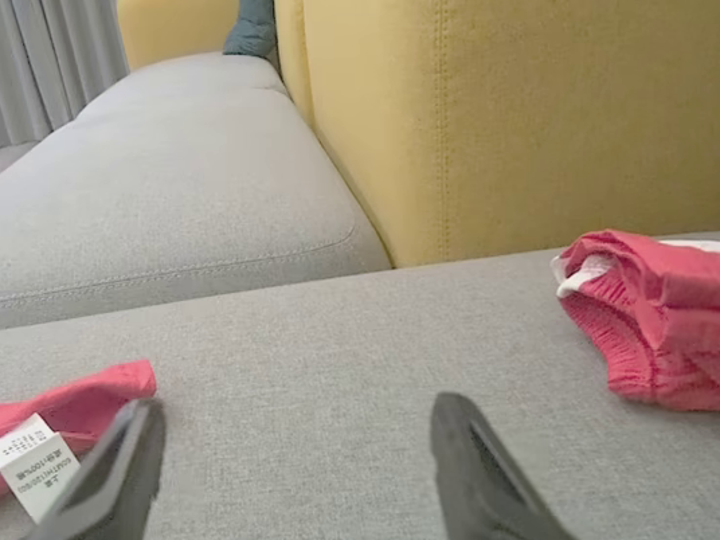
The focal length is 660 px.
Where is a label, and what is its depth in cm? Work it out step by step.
Location: (30, 462)
Opposite edges: (8, 486), (68, 446)
Apparent size = sqrt((68 - 8)^2 + (486 - 446)^2) = 72 px
Physical size ≈ 2.6 cm
Depth = focal length * physical size / apparent size = 660 * 2.6 / 72 = 23.8 cm
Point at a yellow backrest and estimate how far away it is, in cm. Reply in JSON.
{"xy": [542, 30], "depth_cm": 49.3}
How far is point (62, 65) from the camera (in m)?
3.55
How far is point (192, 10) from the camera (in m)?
2.58
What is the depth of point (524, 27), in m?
0.49
